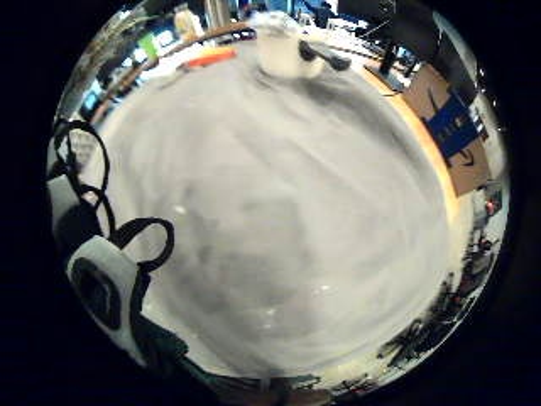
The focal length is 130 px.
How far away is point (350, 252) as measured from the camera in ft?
0.345

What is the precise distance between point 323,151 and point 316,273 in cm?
13.1

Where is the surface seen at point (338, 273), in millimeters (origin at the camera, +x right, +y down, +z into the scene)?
(61, 82, 98)

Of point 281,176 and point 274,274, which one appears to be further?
point 281,176

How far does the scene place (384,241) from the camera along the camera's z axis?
105mm

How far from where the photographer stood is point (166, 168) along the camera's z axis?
0.145m

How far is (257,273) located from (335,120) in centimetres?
21.2

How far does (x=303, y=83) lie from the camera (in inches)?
7.64

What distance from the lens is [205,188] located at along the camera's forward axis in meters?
0.134

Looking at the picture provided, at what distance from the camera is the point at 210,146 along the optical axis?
0.507 feet

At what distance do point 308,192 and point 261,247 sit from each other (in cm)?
7.1

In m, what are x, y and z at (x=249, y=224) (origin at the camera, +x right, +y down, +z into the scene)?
(-0.023, 0.037, 0.120)

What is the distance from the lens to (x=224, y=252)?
0.361 ft

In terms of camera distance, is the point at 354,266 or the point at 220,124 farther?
the point at 220,124

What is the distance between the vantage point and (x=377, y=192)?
12.5 cm

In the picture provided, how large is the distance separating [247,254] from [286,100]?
0.708ft

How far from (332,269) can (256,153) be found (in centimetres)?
14.5

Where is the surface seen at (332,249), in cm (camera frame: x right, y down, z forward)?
(5.5, 6.1, 10.8)

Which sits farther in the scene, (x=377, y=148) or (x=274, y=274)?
(x=377, y=148)

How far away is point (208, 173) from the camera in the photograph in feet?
0.460

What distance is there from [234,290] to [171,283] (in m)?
0.075
